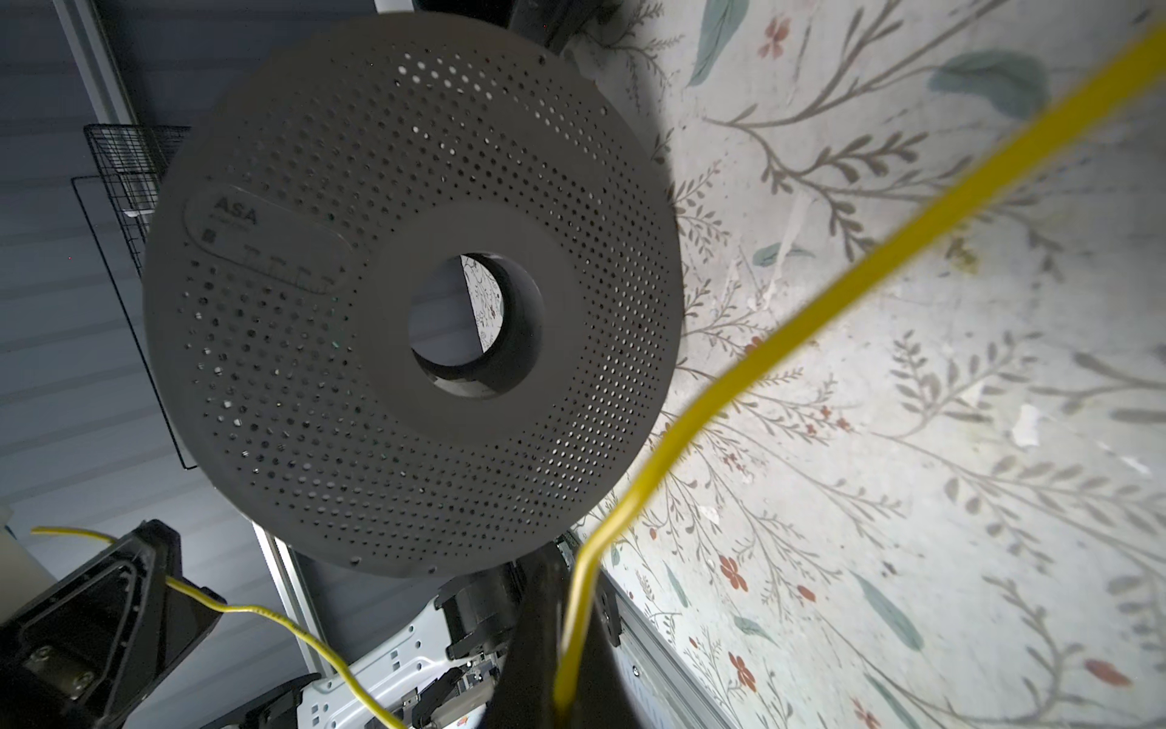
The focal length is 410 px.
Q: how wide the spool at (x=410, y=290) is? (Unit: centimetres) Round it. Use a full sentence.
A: Width-wise, the spool at (x=410, y=290) comes in at 20 cm.
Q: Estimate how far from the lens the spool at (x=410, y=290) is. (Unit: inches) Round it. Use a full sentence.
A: From the lens, the spool at (x=410, y=290) is about 6 in away.
